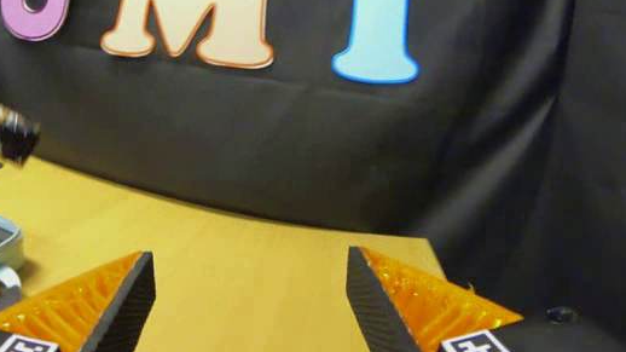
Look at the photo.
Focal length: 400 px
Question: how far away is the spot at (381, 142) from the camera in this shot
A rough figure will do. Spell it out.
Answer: Thirty-one inches.

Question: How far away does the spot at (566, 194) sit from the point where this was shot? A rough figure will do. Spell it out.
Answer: Twenty-nine inches.

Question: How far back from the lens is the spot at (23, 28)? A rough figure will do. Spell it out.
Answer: Twenty-six inches.

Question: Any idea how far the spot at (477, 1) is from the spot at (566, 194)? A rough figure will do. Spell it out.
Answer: Twenty inches.

